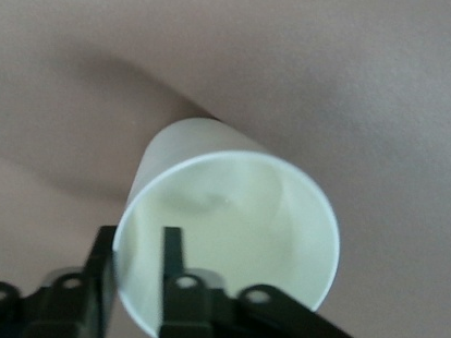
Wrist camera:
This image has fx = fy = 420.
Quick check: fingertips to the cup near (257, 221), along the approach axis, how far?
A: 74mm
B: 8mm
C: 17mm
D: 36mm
D
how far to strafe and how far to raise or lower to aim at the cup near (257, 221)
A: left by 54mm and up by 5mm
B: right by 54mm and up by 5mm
B
